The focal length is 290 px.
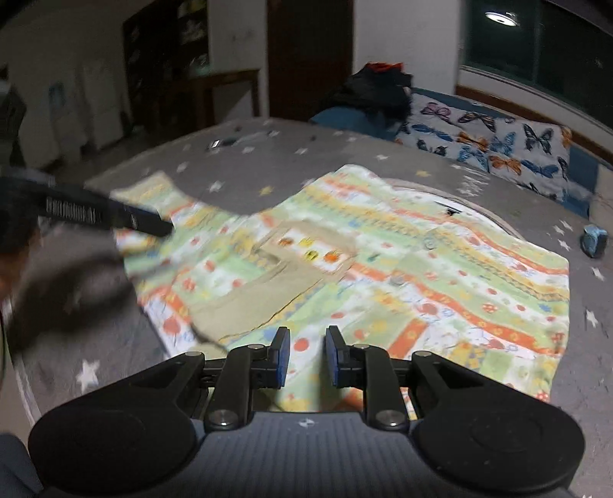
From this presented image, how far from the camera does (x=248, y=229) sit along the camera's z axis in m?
0.264

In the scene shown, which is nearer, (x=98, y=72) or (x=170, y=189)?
(x=170, y=189)

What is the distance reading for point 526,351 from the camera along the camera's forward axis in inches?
6.50

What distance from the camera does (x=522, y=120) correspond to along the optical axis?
1220mm

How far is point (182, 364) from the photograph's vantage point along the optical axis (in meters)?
0.083

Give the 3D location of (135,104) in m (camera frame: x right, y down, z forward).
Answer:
(-2.715, -2.567, 3.390)

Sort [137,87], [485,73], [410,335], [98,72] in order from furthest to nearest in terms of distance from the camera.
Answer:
[137,87]
[98,72]
[485,73]
[410,335]

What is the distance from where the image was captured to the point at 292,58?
2036 mm

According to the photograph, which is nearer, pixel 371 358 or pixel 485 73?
pixel 371 358

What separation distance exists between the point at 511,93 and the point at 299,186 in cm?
241.8

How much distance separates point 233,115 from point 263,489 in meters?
3.249

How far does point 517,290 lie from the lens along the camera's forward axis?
22.1 centimetres

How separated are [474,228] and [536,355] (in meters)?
0.176

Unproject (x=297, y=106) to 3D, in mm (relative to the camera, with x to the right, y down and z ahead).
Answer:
(-77, -1449, 2311)

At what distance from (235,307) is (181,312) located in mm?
43

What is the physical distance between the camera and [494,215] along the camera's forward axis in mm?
325

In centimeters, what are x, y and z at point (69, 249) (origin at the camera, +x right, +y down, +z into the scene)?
(-29.7, -2.0, 26.7)

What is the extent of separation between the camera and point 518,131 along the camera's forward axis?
4.065 feet

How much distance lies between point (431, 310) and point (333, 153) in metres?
0.352

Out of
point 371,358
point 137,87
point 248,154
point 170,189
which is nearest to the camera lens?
point 371,358

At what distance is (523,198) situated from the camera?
38.2 centimetres

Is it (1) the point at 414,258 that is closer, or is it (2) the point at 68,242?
(1) the point at 414,258

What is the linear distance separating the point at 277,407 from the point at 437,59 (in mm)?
2206
